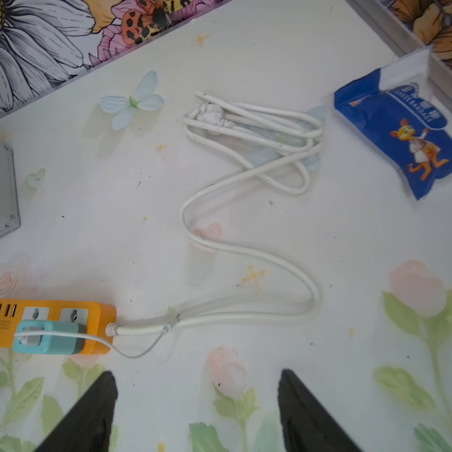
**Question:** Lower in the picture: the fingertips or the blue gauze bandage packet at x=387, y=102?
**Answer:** The fingertips.

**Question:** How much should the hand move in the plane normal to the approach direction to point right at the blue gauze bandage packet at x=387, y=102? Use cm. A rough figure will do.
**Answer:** 19 cm right, 9 cm up.

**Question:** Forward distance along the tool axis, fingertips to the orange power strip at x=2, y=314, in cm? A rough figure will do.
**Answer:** 16 cm.

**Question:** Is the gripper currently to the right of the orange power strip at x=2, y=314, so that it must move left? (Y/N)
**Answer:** Y.

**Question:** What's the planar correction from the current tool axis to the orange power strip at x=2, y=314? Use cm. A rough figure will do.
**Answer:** 22 cm left, 11 cm down.

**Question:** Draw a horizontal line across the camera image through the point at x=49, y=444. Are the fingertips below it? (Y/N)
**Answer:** N.

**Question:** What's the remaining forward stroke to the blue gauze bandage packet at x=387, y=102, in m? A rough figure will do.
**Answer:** 0.23 m.

